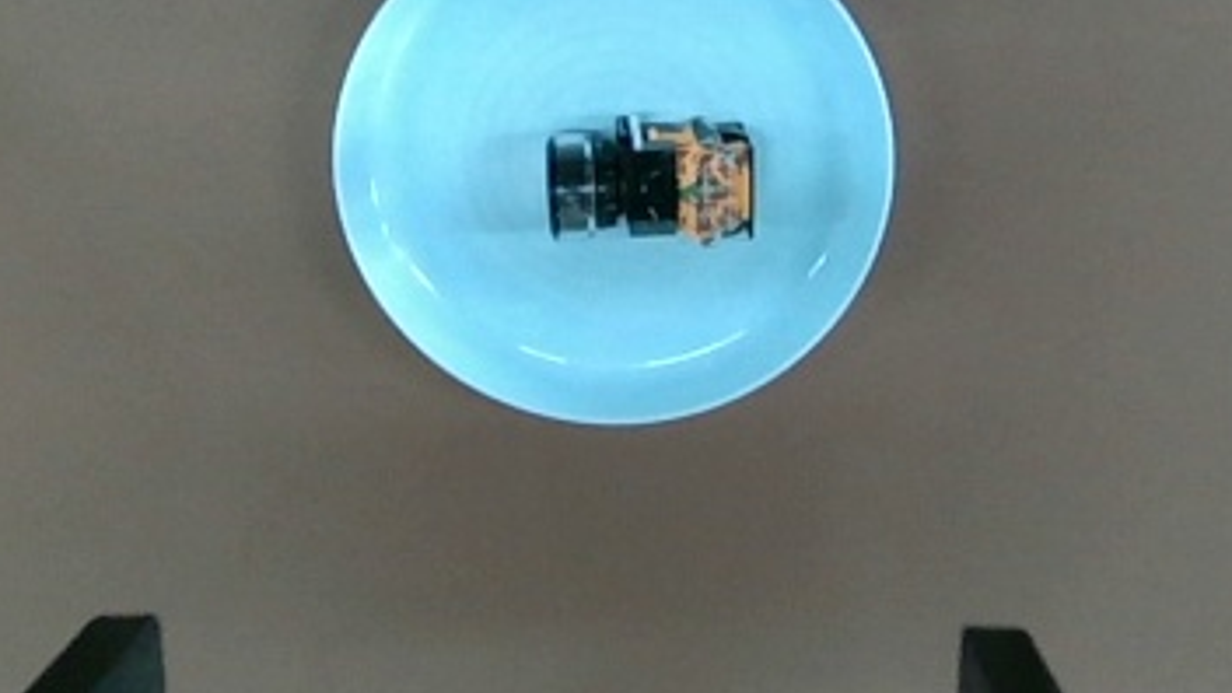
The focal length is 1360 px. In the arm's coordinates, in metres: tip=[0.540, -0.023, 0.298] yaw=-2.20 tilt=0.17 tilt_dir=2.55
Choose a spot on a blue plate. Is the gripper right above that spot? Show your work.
Blue plate: at (589, 5)
Going straight down, the gripper lands at: (615, 87)
Gap right in the image ≈ -0.008 m
Gap up in the image ≈ 0.028 m
Image right, in the arm's axes = (cos(yaw), sin(yaw)) = (cos(-2.20), sin(-2.20)) = (-0.589, -0.808)
Image up, in the arm's axes = (-sin(yaw), cos(yaw)) = (0.808, -0.589)
Move = gap right × image right + gap up × image up = -0.008 × (-0.589, -0.808) + 0.028 × (0.808, -0.589) = (0.027, -0.010) m
New position = tip + move = (0.540, -0.023) + (0.027, -0.010) = (0.567, -0.033) m
Length of the move = √(0.027² + (-0.010)²) = 0.029 m
Lined up (within 0.02 m)? 0.029 ≥ 0.02, so no
